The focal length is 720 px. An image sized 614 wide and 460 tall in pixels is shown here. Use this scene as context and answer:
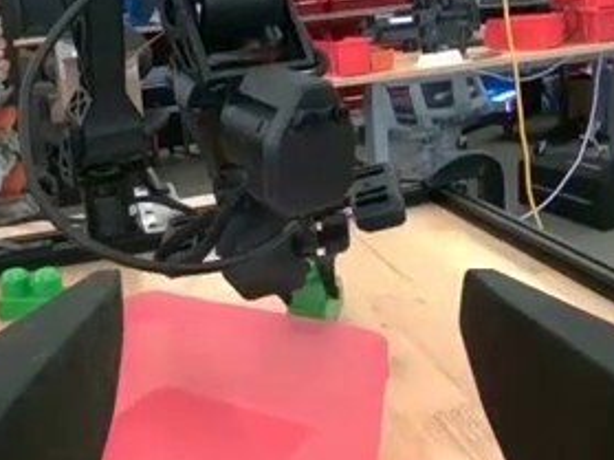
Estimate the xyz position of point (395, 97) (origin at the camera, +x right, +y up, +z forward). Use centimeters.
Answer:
(43.5, 67.8, 367.5)

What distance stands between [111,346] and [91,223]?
0.67m

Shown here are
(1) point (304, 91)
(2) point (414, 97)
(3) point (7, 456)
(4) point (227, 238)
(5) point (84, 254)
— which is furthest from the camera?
(2) point (414, 97)

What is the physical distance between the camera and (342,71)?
2635 millimetres

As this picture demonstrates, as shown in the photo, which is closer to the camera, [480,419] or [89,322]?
[89,322]

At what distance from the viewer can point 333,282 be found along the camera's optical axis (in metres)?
0.55

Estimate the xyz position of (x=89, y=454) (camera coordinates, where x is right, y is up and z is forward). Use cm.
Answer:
(-2.7, -2.8, 8.8)

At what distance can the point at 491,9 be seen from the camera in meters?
2.80

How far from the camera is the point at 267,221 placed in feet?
1.49

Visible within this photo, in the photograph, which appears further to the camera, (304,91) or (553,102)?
(553,102)

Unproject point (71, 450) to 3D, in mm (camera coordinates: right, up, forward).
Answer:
(-27, -25, 81)

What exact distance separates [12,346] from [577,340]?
2.46 inches

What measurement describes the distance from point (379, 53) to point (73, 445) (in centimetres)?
273.8

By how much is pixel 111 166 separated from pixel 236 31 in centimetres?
33.8

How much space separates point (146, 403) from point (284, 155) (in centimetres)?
20.0

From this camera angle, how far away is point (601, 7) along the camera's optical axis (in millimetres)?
2739

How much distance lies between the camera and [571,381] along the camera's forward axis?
8.3cm

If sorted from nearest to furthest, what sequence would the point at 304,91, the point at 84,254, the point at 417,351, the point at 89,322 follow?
1. the point at 89,322
2. the point at 304,91
3. the point at 417,351
4. the point at 84,254

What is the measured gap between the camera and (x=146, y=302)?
470mm

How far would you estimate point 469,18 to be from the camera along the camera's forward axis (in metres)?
2.80

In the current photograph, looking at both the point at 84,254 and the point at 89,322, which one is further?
the point at 84,254

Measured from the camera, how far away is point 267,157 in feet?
1.24

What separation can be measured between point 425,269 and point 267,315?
0.25 metres
